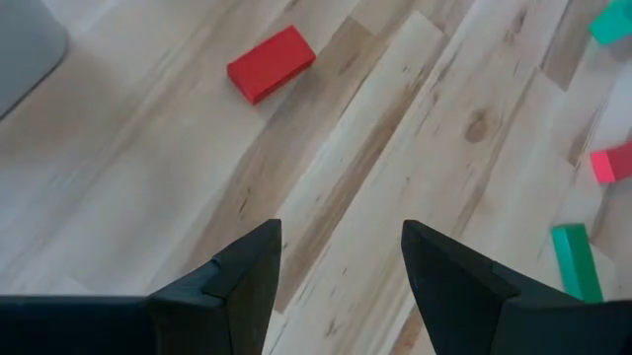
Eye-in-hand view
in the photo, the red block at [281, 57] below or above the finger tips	above
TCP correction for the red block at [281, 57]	left 38 millimeters, then up 61 millimeters
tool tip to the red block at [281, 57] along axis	158 millimeters
